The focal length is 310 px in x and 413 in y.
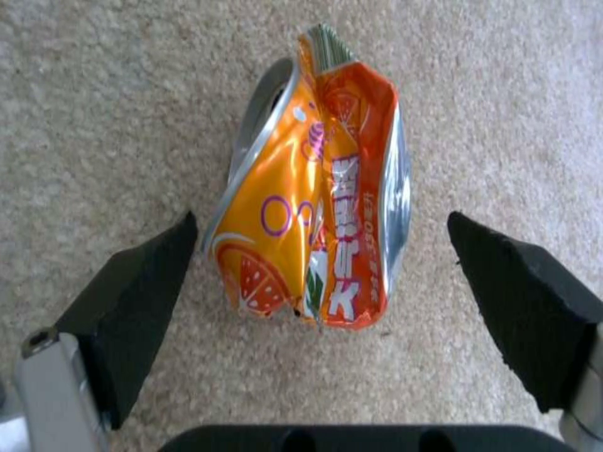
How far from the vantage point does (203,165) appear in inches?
4.82

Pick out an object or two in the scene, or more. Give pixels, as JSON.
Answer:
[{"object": "crushed orange can", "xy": [313, 194]}]

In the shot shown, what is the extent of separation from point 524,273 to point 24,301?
14.8 cm

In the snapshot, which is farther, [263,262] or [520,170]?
[520,170]

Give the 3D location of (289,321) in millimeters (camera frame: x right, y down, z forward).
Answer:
(-6, 33, 137)

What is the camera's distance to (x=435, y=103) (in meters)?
0.200

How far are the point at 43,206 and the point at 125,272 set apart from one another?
0.041 m

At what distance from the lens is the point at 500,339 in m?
0.094

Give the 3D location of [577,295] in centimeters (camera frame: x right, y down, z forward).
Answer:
(6.9, 1.3, 7.5)

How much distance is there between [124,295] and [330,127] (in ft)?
0.243

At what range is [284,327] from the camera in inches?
5.33

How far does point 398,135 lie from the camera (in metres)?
0.102

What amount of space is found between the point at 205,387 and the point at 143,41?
0.102 meters

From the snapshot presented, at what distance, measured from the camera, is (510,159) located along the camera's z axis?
246mm

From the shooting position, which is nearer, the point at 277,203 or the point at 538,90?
the point at 277,203

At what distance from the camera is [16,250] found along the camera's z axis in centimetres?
9.2

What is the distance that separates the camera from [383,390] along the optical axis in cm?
16.1

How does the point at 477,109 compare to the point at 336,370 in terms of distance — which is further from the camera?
the point at 477,109
